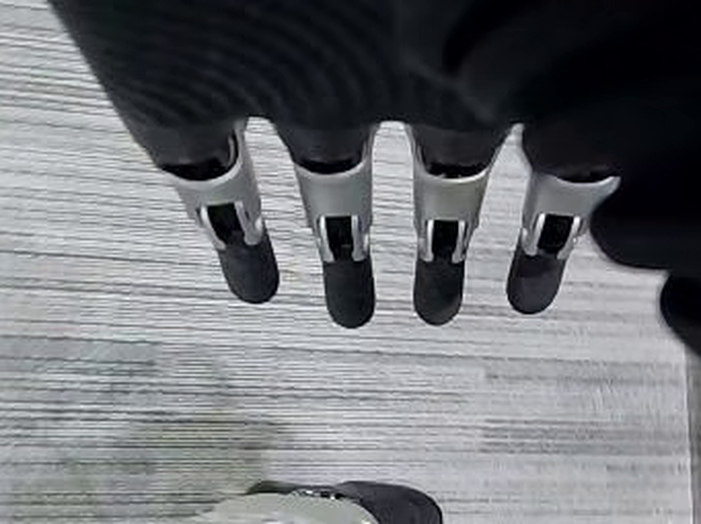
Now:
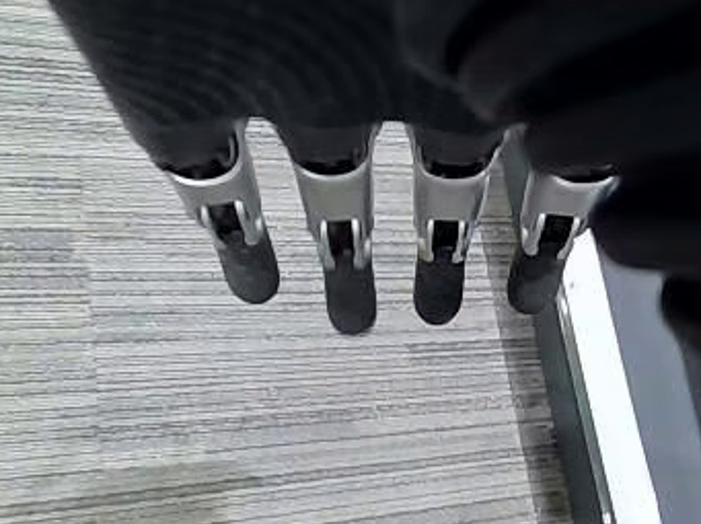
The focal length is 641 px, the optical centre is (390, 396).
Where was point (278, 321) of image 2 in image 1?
hidden
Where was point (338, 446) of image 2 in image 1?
hidden
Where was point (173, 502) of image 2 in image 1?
hidden
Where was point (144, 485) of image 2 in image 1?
hidden
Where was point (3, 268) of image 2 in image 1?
hidden
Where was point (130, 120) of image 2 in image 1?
on the gripper
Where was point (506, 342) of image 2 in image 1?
hidden
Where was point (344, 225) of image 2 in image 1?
on the gripper
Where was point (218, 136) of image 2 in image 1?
on the gripper
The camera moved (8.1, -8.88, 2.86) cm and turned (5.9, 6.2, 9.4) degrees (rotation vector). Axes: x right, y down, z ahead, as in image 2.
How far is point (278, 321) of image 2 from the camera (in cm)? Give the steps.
Same point in image 1: hidden, so can't triangulate
Depth by eye ≈ 57.3 cm
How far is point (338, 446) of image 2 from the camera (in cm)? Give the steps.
Same point in image 1: hidden, so can't triangulate
Depth by eye ≈ 56.3 cm
